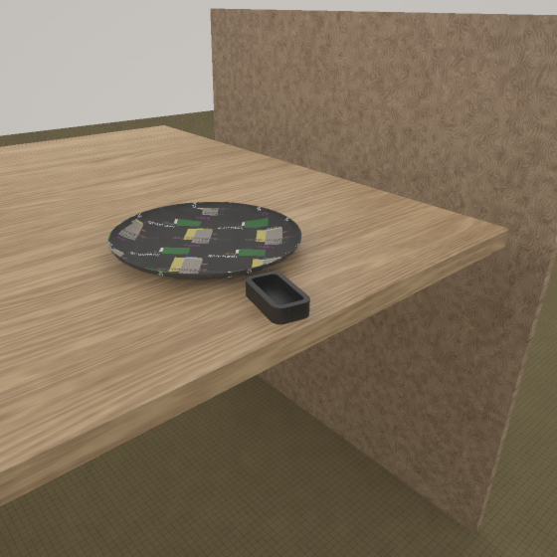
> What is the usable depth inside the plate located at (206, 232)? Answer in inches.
0.6
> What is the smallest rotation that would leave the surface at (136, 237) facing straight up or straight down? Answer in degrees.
15
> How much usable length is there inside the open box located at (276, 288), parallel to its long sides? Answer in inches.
2.4
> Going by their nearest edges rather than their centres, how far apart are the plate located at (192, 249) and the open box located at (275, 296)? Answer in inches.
0.4
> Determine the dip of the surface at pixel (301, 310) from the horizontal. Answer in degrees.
90
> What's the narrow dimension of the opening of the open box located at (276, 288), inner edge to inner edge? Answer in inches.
1.1
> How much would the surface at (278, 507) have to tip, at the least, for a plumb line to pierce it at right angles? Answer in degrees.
0
